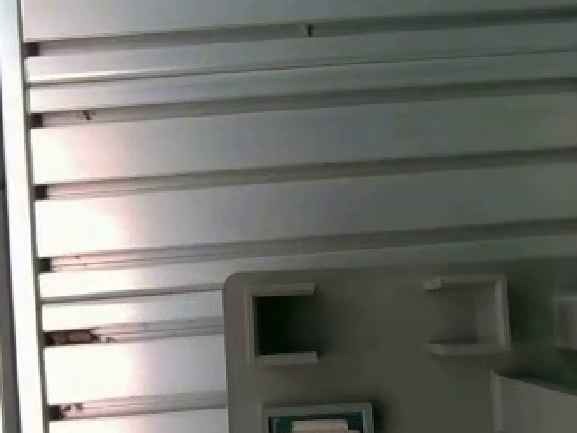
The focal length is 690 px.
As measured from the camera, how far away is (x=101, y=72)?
38.5cm

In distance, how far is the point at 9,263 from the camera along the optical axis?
0.375 metres

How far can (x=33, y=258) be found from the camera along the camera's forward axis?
14.65 inches

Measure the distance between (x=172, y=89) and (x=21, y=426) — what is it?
19.8 cm

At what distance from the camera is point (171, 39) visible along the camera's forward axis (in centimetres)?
38.7

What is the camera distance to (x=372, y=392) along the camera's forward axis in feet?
1.168

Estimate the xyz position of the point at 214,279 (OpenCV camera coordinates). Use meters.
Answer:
(-0.040, 0.034, 0.371)

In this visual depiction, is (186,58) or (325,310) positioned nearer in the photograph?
(325,310)

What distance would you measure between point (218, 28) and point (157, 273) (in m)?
0.138

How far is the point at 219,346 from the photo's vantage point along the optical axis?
365 millimetres

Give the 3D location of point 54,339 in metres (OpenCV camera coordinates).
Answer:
(-0.126, 0.067, 0.369)

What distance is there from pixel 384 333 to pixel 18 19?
0.261 meters

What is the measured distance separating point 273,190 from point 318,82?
0.064 meters

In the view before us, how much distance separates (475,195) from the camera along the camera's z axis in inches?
14.77

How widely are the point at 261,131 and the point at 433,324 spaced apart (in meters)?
0.139

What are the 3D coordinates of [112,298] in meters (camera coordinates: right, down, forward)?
(-0.095, 0.044, 0.371)

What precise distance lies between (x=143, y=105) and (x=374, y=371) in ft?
0.624

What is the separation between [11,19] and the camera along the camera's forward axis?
0.386 m

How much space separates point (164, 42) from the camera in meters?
0.387
